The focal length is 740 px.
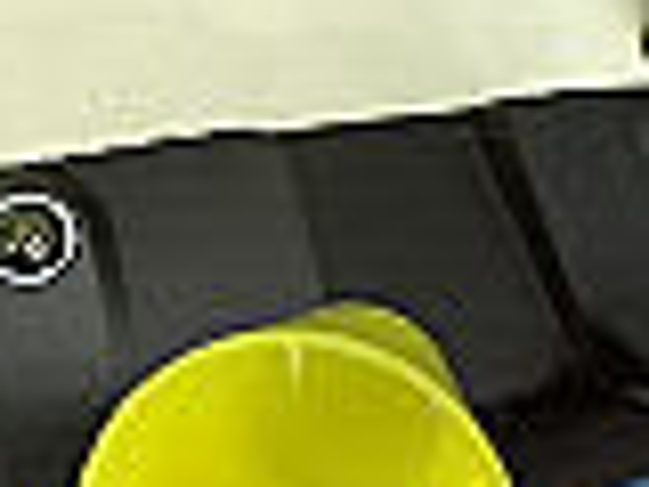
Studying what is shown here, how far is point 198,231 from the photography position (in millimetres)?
489

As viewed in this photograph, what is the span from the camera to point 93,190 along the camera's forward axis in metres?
0.477

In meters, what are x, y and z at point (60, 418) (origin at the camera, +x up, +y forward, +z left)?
(-0.100, 0.440, 0.151)

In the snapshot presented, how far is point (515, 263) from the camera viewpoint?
581 mm

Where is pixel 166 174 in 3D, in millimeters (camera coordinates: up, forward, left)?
(46, 495, 104)

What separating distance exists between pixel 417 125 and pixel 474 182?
70 mm

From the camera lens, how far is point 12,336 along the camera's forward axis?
0.444m

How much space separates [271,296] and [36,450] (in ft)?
0.530

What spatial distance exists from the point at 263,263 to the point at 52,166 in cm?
14.5

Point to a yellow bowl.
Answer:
[287,474]

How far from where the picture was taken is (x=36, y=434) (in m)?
0.436

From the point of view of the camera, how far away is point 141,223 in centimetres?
48.1

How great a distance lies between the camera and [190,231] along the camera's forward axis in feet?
1.600

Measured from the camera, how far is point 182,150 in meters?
0.503

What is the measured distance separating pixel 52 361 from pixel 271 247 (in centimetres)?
14.9
